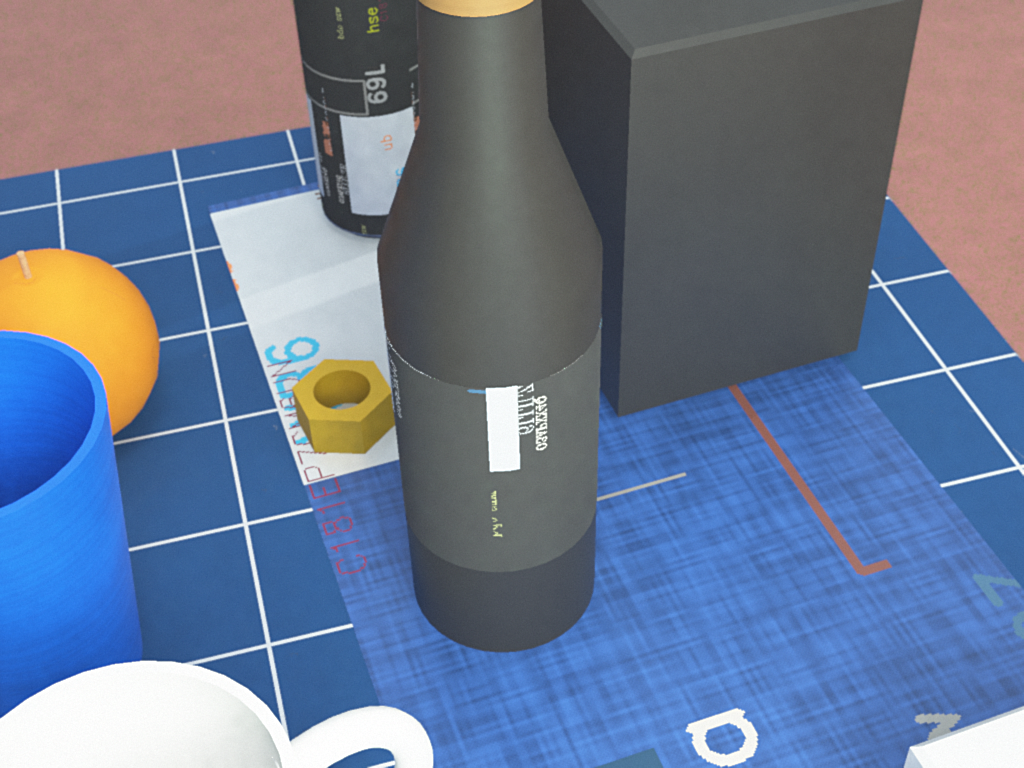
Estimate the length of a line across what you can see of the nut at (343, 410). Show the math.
True span ≈ 3.5 cm
Edges: (343, 360), (343, 452)
Apparent span = 452 − 360 = 92 px
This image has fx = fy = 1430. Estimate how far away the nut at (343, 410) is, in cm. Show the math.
Distance from the camera = focal length × true span ÷ apparent span = 1430 × 3.5 ÷ 92 = 54.4 cm
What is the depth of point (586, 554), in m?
0.443
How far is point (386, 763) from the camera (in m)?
0.424
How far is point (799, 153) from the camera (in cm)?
47.1
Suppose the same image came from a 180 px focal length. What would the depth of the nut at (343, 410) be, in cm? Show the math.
Distance from the camera = focal length × true span ÷ apparent span = 180 × 3.5 ÷ 92 = 6.8 cm
